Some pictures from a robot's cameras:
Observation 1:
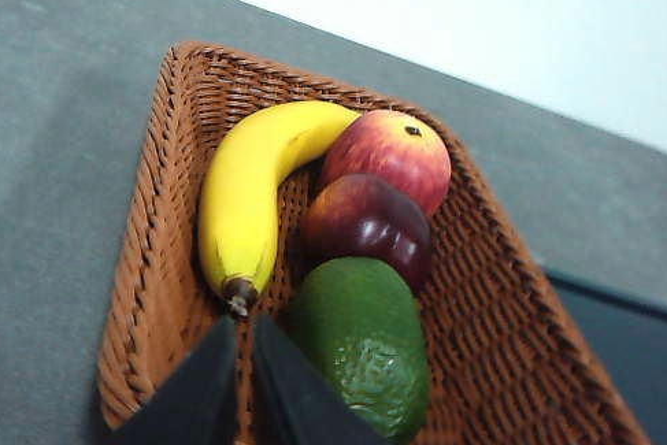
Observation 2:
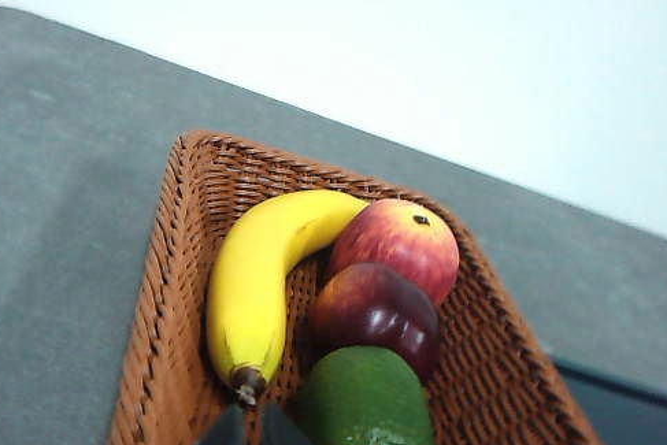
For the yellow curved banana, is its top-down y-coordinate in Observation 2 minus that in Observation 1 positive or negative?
positive
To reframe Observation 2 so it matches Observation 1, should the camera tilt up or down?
down
